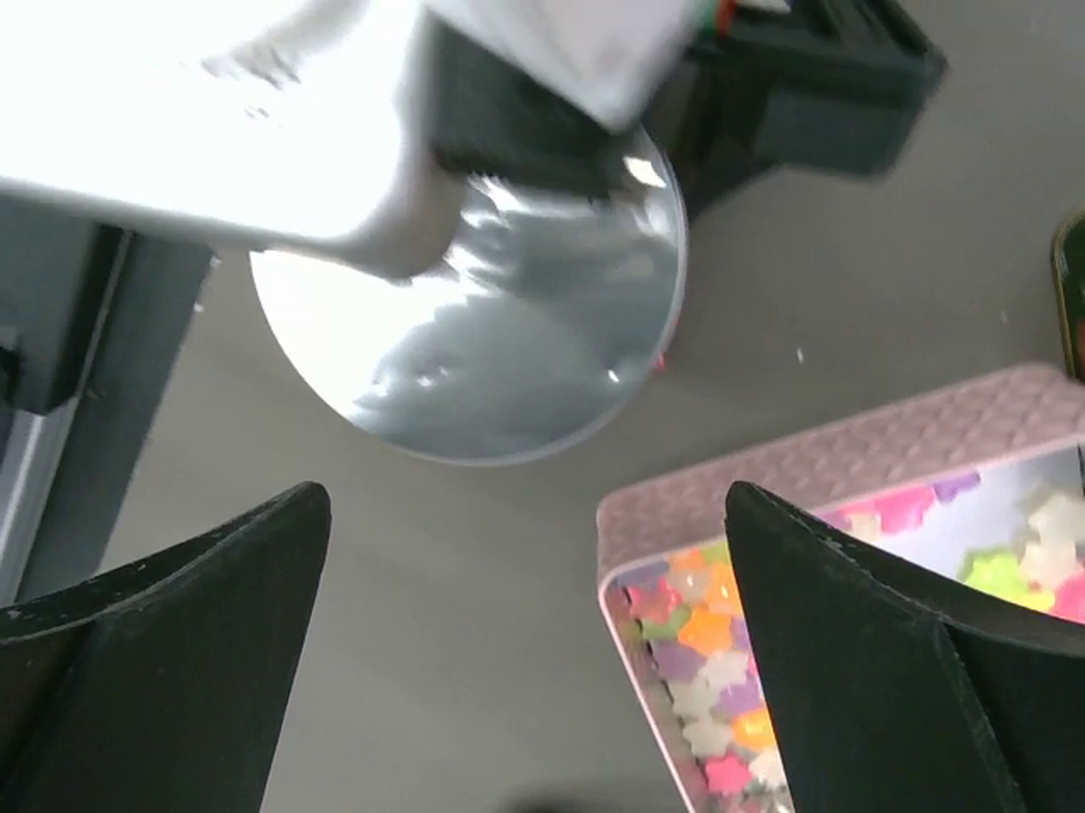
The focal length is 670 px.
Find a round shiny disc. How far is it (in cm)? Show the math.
Position in the image: (492, 359)
Opposite edges: (310, 384), (685, 260)
Size in pixels = sqrt((685 - 310)^2 + (384 - 260)^2) = 395 px
Real size ≈ 7.9 cm
Depth = focal length * real size / size in pixels = 670 * 7.9 / 395 = 13.4 cm
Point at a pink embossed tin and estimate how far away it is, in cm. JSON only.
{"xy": [962, 470], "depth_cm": 18.9}
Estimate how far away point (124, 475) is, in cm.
28.9
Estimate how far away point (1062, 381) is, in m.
0.208
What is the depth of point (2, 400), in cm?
25.8
